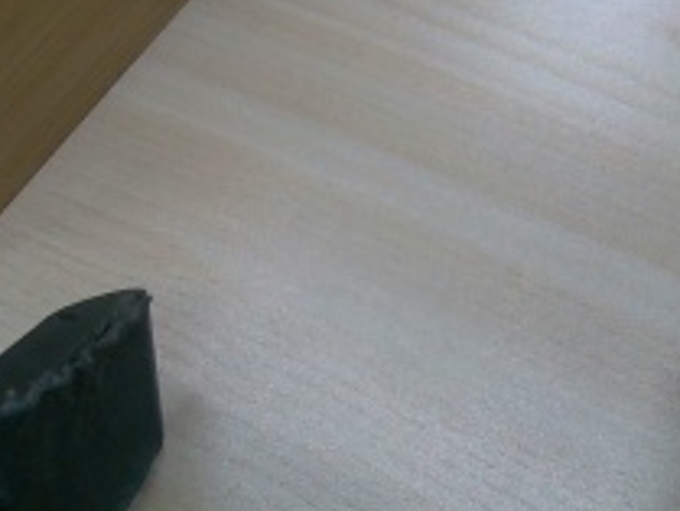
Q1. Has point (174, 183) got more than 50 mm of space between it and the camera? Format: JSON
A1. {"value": true}

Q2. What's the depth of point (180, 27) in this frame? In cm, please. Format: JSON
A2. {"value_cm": 14.2}

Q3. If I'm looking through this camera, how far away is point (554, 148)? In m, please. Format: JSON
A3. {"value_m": 0.124}

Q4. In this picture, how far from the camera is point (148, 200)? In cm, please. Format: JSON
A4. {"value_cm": 12.2}

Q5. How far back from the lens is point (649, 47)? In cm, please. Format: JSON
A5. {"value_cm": 13.4}

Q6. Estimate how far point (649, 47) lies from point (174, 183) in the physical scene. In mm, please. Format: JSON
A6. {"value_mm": 93}

